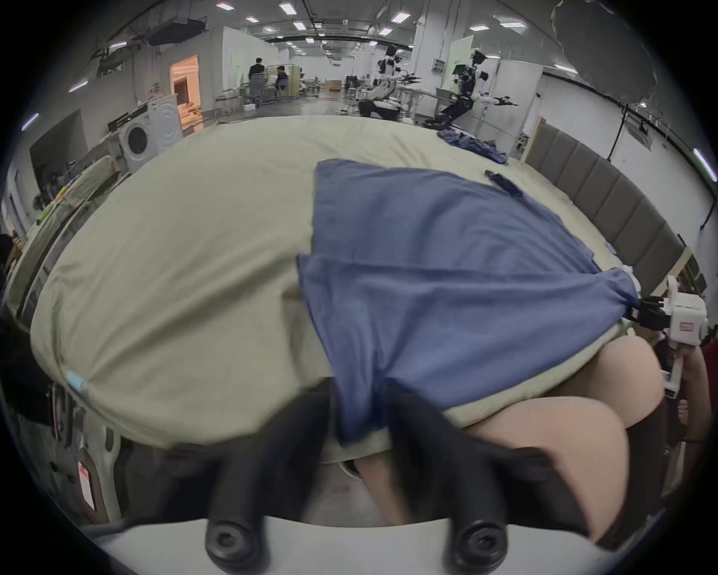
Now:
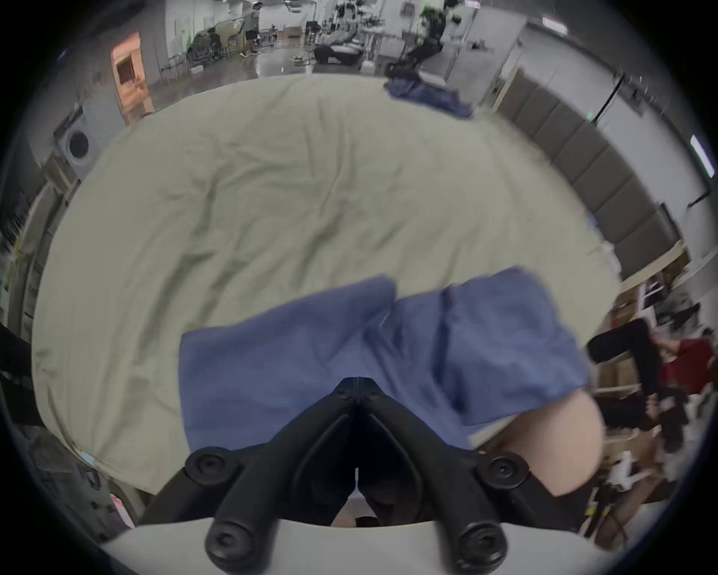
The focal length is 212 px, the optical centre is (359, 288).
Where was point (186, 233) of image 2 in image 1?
[276, 171]
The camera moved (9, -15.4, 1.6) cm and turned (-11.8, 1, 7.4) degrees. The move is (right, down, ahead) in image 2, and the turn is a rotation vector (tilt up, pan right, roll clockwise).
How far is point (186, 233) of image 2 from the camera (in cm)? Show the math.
In image 1: (276, 171)
Lens distortion: too large to triangulate
Depth by eye ≈ 24.7 cm
